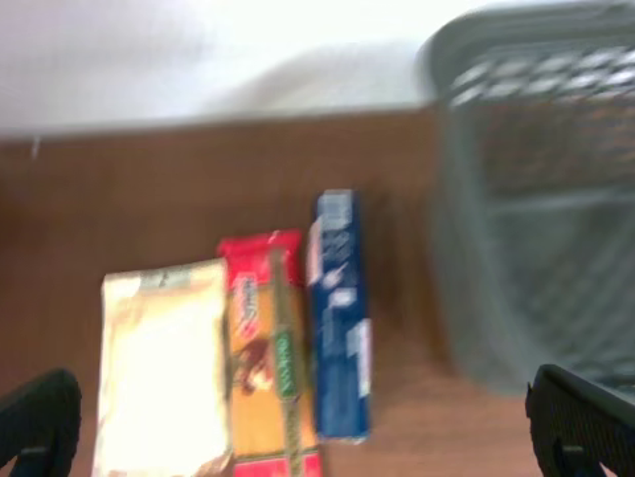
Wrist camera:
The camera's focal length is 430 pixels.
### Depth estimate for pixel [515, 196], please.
54.5 centimeters

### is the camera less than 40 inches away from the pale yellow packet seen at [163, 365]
yes

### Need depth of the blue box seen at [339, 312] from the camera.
44.5 centimeters

